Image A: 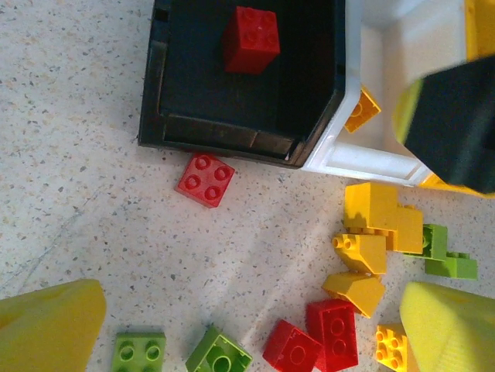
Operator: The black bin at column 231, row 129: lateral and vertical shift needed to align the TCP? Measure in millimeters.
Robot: That's 14 mm left and 16 mm up.
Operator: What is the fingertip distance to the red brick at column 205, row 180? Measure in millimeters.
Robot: 132 mm, roughly.
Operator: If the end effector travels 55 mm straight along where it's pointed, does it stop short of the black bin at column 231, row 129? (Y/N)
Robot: Y.
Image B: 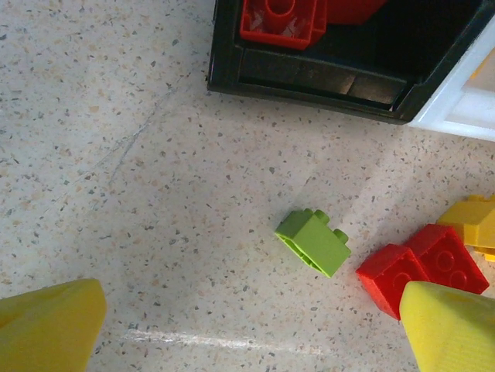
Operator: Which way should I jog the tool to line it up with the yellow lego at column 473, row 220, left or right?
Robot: I'm going with right.
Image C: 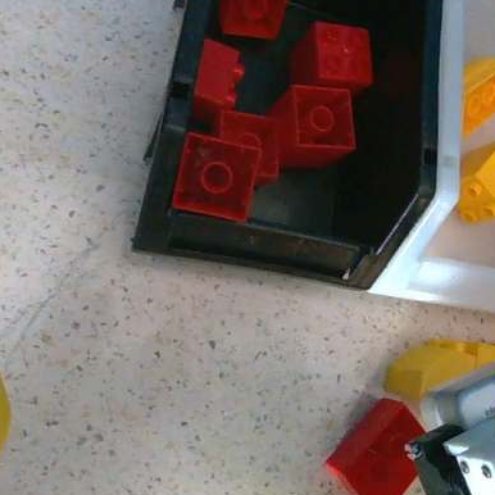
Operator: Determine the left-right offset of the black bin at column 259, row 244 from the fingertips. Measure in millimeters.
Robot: Probably 3 mm right.
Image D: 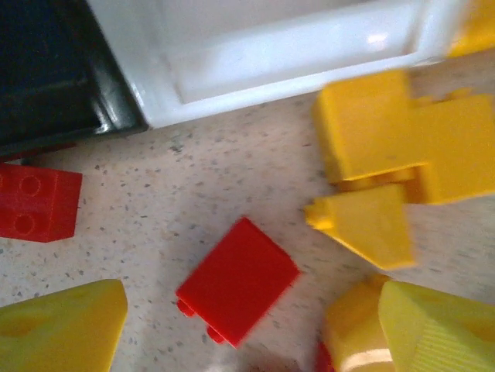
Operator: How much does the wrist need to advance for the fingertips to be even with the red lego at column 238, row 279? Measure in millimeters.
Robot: Roughly 17 mm.
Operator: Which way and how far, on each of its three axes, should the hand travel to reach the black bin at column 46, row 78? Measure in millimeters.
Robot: Should be 70 mm left, 59 mm up and 38 mm forward.
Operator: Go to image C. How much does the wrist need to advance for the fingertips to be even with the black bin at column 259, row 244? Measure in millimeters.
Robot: 131 mm along the approach axis.
